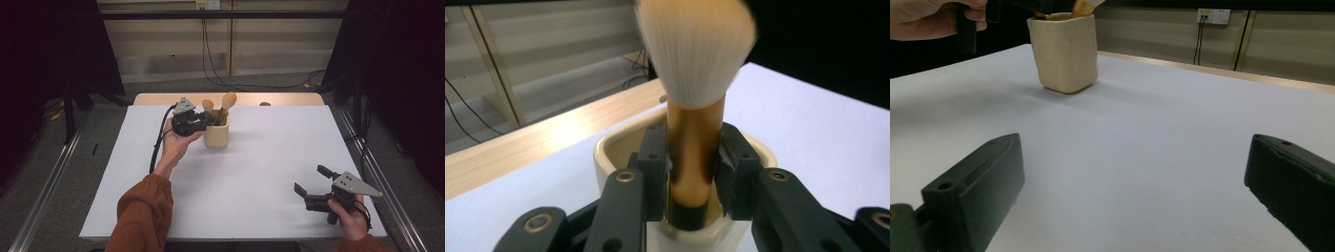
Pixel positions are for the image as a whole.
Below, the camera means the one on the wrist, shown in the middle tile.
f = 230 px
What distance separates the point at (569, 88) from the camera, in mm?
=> 1561
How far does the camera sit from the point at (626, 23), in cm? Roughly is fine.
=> 158
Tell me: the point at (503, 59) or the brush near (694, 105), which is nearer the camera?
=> brush near (694, 105)
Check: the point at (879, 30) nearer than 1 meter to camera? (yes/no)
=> yes
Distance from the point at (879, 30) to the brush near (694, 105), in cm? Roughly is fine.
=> 86
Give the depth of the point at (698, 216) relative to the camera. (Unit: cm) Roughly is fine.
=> 10
